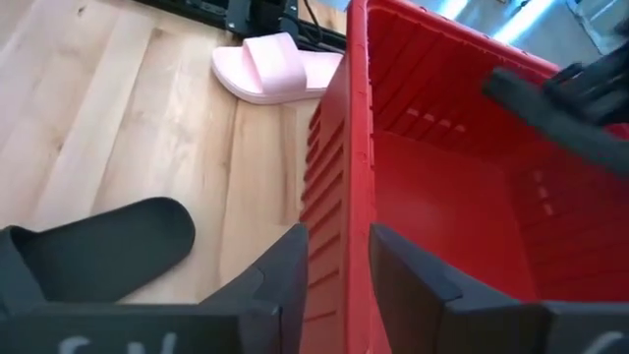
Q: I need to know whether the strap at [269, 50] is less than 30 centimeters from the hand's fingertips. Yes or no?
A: no
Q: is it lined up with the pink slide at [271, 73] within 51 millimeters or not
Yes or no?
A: no
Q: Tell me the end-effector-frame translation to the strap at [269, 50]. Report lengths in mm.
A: Move the gripper 75 millimeters left, 67 millimeters up and 413 millimeters forward.
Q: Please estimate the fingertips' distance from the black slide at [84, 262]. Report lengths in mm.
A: roughly 295 millimeters
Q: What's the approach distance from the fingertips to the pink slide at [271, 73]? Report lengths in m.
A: 0.391 meters from the fingertips.
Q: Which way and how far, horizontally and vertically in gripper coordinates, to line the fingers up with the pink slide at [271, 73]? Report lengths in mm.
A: Move 71 millimeters left and 36 millimeters up.
